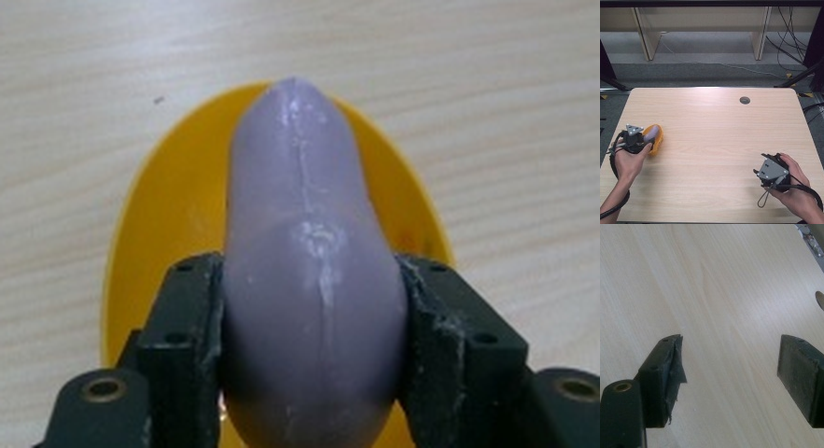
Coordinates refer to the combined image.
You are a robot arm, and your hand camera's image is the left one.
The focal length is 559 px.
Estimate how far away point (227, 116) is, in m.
0.158
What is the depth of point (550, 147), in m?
0.222
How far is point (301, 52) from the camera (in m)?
0.254
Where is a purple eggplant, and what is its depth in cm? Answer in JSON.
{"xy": [309, 298], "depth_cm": 7.9}
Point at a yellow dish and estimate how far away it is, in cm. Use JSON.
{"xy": [155, 226], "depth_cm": 15.3}
